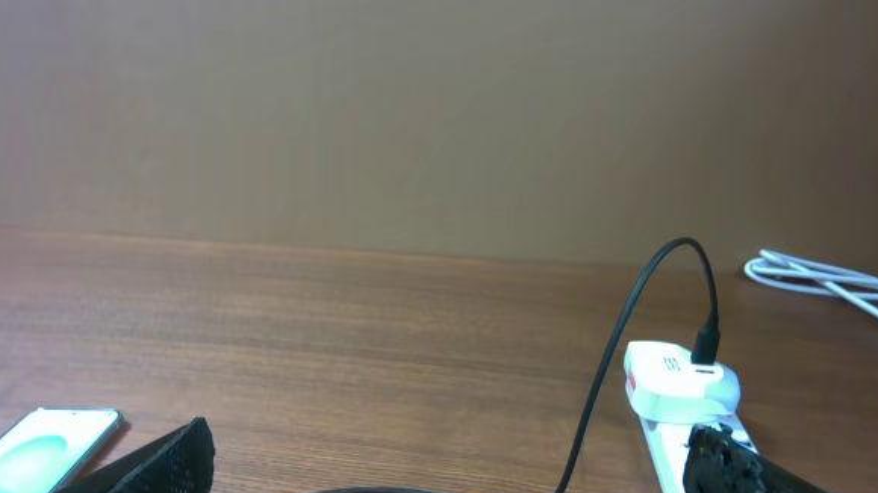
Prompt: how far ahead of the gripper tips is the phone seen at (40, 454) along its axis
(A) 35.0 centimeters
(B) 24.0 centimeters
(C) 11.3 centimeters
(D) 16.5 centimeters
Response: D

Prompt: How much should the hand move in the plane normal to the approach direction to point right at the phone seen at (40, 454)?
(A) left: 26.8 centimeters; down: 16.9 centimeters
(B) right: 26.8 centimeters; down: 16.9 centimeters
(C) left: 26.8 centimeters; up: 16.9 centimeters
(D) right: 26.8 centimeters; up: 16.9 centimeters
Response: A

